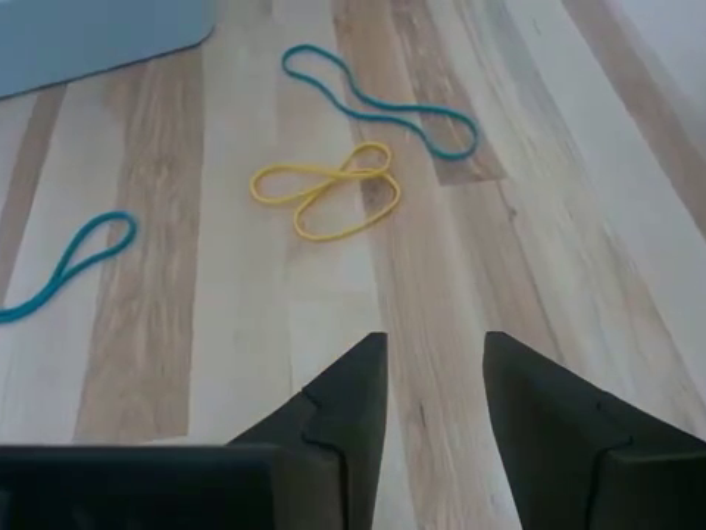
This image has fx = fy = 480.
Query: Is 16cm more than the distance from the fingertips to the pale grey bin at 2,46?
Result: no
